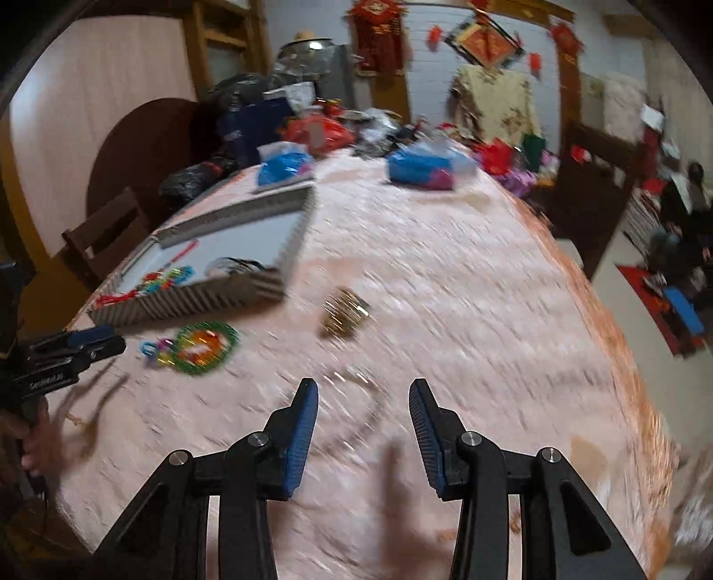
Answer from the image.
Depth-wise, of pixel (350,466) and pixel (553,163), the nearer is pixel (350,466).
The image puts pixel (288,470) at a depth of 7cm.
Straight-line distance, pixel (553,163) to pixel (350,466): 229cm.
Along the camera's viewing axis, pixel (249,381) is 18cm out.
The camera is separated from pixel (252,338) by 21cm.
